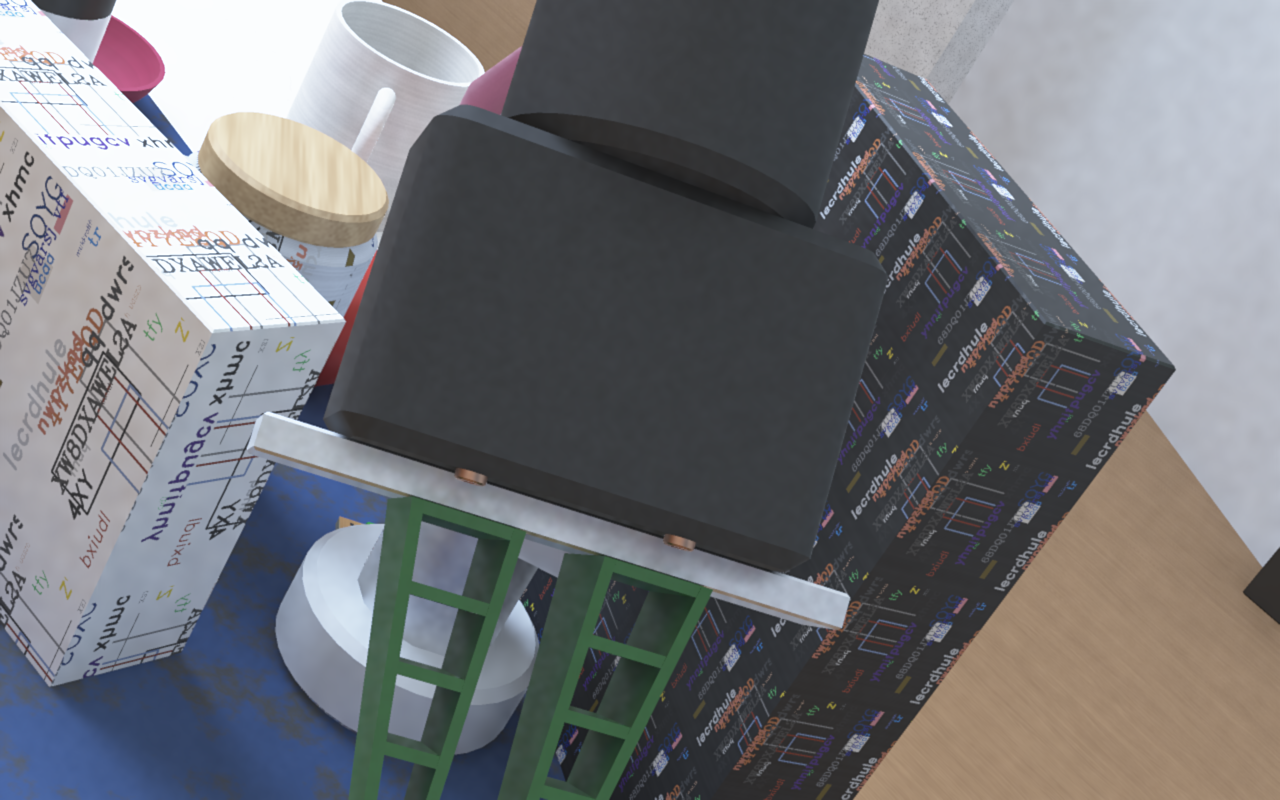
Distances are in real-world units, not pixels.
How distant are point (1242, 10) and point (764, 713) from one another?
12.840 feet

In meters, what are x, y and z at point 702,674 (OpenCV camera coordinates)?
(0.022, 0.098, 0.658)

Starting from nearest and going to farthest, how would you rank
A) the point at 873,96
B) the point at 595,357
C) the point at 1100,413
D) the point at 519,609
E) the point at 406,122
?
1. the point at 595,357
2. the point at 1100,413
3. the point at 873,96
4. the point at 519,609
5. the point at 406,122

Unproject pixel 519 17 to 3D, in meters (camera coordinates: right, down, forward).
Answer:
(-0.272, -0.863, 4.166)

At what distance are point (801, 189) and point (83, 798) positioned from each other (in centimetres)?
40.6

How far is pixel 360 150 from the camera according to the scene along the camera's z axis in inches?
38.02

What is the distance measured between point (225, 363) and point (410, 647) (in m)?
0.155

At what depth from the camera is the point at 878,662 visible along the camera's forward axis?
0.617m

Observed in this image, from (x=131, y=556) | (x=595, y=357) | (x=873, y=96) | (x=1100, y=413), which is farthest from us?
(x=873, y=96)

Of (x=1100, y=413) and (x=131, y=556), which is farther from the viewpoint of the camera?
(x=131, y=556)

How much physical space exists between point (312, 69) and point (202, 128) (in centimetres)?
7.6

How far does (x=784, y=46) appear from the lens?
282 millimetres

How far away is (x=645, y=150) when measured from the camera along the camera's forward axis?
0.910 ft

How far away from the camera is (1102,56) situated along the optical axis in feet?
15.062

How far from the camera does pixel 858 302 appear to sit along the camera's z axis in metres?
0.290

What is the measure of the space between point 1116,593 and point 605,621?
2.609 metres

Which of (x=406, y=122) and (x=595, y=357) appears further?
(x=406, y=122)

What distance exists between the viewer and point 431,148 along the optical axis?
27.7 cm

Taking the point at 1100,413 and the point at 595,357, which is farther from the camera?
the point at 1100,413

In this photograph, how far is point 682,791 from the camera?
65.1 centimetres

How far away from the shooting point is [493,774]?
2.316 feet

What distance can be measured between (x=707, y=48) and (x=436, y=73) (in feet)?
2.660

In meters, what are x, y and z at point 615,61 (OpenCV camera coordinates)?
(-0.004, -0.051, 0.278)
